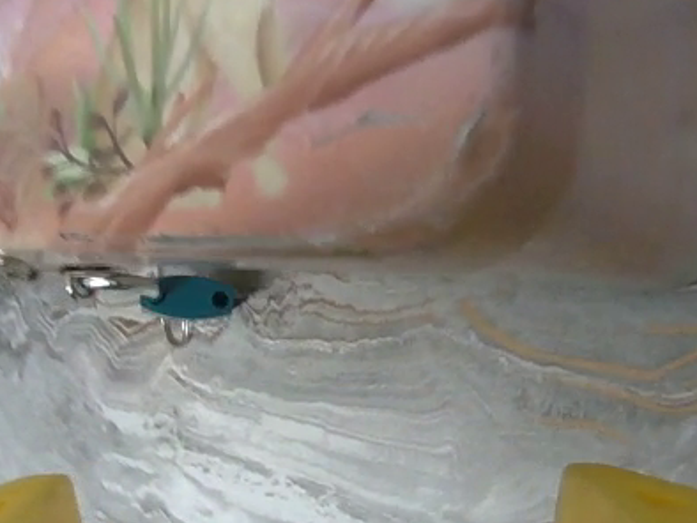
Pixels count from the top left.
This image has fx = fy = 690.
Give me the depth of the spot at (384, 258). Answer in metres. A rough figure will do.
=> 0.07 m.
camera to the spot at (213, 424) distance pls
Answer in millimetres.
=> 207 mm.
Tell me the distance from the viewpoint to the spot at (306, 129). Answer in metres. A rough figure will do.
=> 0.07 m.
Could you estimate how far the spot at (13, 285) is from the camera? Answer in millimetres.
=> 298 mm.
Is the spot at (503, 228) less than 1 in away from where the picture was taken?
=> No.
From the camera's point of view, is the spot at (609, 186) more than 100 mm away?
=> No.
